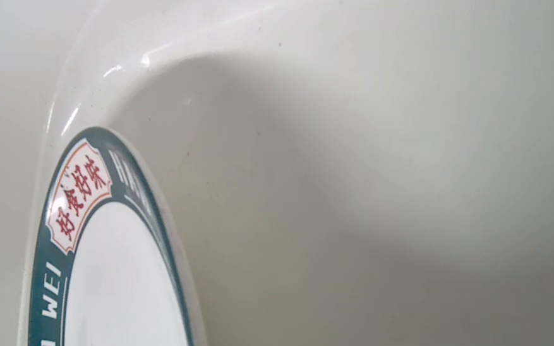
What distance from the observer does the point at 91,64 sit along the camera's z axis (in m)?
0.18

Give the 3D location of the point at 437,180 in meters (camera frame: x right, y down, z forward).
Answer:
(0.031, 0.002, 0.090)

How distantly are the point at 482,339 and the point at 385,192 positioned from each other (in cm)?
3.2

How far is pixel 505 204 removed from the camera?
0.274ft

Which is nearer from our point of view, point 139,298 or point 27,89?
point 139,298

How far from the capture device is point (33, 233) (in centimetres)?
21.4

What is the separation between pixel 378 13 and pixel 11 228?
204 mm

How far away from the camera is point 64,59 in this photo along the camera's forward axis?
0.18 meters

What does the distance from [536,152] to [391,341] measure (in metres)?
0.04

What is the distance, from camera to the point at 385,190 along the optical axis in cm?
9.6

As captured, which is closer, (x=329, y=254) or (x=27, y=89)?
(x=329, y=254)

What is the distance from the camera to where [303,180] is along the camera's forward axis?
0.11 meters

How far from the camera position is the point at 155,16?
142 mm

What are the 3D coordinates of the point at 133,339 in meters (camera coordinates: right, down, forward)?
(-0.055, 0.060, 0.152)

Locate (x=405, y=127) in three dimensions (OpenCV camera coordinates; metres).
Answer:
(0.025, -0.008, 0.093)

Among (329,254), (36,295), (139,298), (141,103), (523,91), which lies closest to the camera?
(523,91)

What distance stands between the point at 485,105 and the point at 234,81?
0.216 ft

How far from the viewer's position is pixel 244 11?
11.8 cm

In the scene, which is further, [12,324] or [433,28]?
[12,324]

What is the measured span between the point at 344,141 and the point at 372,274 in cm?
2.9

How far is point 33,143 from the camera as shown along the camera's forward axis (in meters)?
0.20

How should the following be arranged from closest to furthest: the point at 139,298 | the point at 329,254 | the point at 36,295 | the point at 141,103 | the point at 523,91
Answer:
the point at 523,91
the point at 329,254
the point at 139,298
the point at 141,103
the point at 36,295

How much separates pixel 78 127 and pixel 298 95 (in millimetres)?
138
